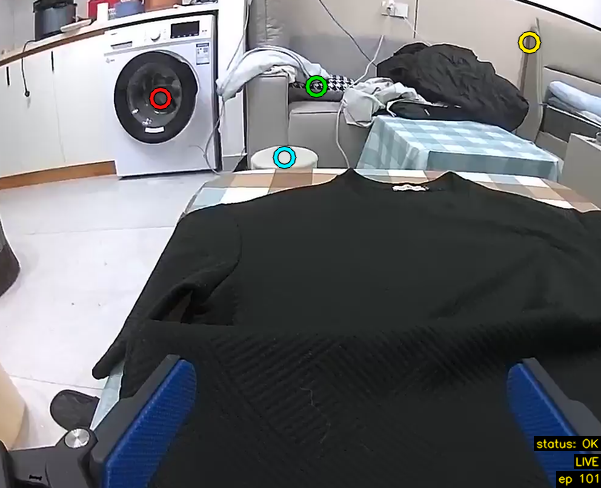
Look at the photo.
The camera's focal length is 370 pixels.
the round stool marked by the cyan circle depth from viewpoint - 1.8 metres
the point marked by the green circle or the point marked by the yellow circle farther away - the point marked by the yellow circle
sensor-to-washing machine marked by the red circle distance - 2.1 metres
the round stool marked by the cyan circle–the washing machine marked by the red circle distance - 1.0 metres
